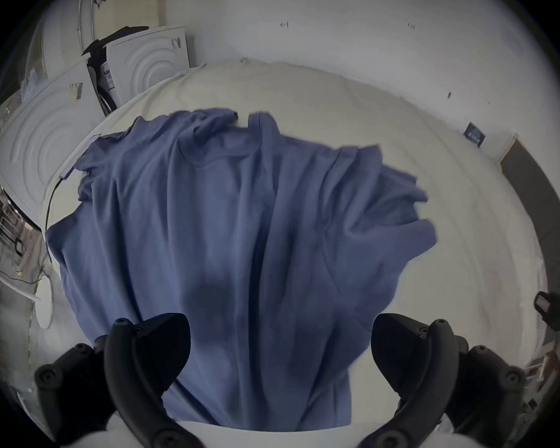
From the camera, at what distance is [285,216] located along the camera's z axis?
13.9 cm

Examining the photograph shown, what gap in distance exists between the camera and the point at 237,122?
0.206 meters

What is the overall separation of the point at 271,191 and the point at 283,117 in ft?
0.438

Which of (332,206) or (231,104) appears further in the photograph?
(231,104)

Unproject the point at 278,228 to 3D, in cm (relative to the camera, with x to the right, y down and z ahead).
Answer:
(-0.1, 0.3, 13.5)

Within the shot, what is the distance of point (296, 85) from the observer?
0.290 metres

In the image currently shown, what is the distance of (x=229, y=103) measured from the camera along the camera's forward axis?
0.781 ft

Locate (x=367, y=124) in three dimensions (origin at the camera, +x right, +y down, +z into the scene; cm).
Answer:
(13.2, -15.0, 21.8)

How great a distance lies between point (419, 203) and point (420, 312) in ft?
0.373

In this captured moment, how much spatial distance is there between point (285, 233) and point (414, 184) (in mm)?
160

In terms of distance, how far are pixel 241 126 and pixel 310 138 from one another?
8.8 centimetres

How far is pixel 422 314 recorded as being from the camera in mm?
110

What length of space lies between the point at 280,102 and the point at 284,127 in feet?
0.278

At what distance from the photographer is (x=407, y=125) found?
240mm

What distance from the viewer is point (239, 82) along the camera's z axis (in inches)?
11.66

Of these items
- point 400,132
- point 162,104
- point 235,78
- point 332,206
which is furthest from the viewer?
point 235,78

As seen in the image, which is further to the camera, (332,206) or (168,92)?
(168,92)

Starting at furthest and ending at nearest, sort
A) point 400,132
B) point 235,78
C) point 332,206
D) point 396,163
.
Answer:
1. point 235,78
2. point 400,132
3. point 396,163
4. point 332,206

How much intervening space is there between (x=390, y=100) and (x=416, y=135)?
16.7 centimetres

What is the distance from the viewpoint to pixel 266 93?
25.8 centimetres

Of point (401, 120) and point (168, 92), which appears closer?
point (401, 120)

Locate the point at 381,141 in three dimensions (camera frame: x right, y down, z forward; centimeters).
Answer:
(13.8, -11.4, 19.9)

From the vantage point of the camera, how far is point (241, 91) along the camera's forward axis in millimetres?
264
